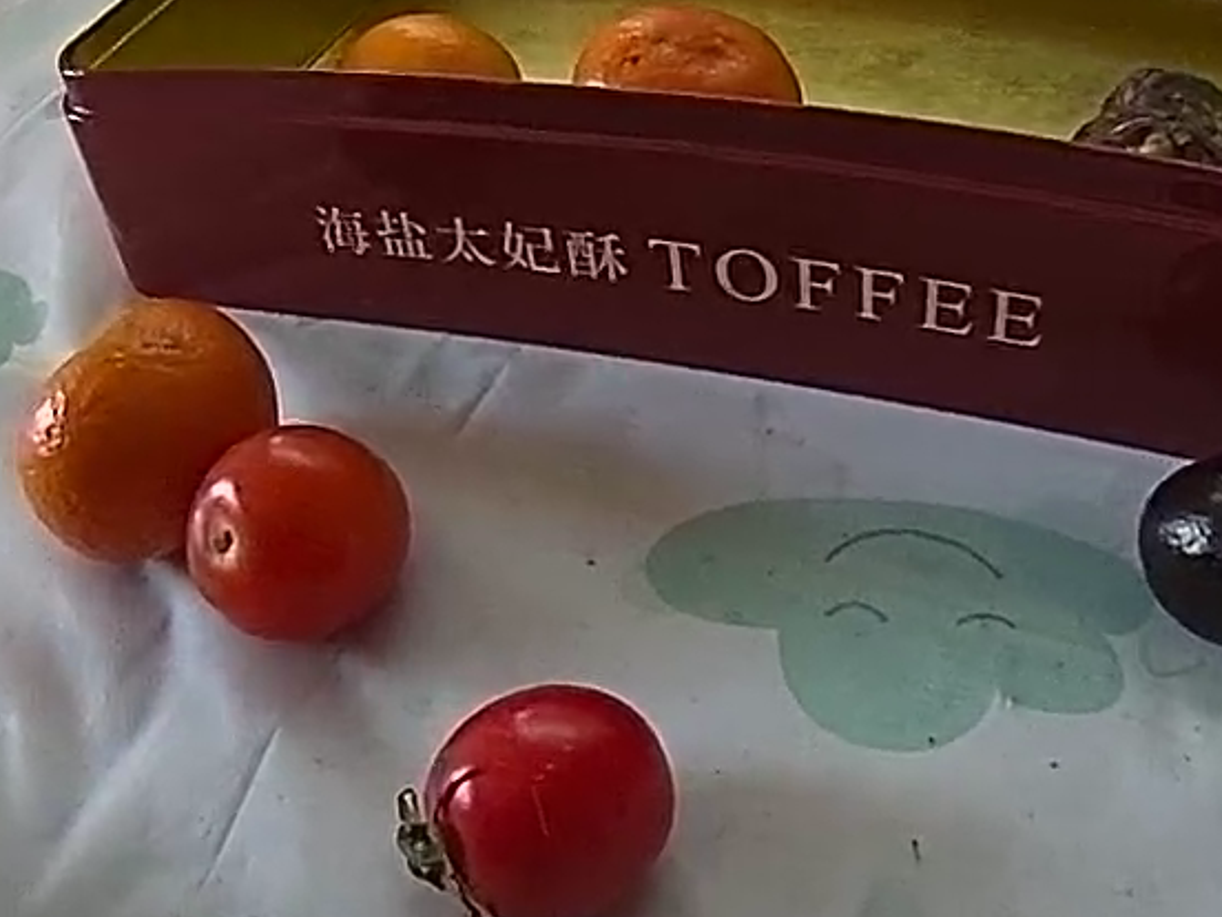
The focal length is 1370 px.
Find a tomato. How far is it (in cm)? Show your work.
Location: (302, 534)
Endpoints: (196, 501), (406, 571)
Size in the image = √((406 − 196)² + (571 − 501)²) = 221 px
Physical size ≈ 3.1 cm
Distance from the camera = focal length × physical size ÷ size in the image = 1370 × 3.1 ÷ 221 = 19.2 cm
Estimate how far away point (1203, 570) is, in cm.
17.1
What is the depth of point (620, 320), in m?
0.221
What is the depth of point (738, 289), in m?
0.208
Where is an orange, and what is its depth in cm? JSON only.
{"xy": [140, 428], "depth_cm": 18.5}
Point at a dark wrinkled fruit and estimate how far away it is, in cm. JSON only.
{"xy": [1176, 125], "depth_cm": 20.3}
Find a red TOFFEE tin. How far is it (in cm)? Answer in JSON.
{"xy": [767, 302], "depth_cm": 20.8}
